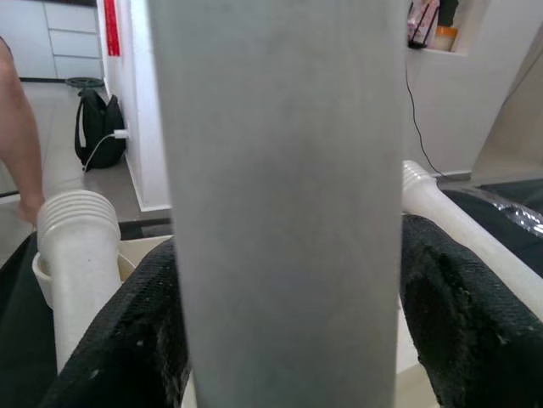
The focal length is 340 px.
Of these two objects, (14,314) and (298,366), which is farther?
(14,314)

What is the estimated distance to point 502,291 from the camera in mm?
62

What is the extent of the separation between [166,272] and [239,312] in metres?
0.020

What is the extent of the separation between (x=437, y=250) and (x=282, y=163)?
0.130 ft

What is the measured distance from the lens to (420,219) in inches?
3.45

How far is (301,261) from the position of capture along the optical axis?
0.056 meters

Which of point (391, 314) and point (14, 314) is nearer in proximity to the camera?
point (391, 314)

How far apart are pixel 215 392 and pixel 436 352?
0.045m

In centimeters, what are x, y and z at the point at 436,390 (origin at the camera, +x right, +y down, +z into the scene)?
(3.5, 4.0, 7.3)

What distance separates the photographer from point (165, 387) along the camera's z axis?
63 mm

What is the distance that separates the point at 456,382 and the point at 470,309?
0.050 feet

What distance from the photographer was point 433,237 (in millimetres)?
76

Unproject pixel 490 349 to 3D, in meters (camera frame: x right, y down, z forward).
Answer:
(0.037, 0.025, 0.057)

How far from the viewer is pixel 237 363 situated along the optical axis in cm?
6.1

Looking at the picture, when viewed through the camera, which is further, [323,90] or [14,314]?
[14,314]

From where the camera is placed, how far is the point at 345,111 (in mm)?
55

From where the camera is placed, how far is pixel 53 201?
204mm

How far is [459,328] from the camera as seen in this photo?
6.2 cm

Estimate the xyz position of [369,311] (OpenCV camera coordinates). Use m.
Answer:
(0.017, 0.019, 0.061)
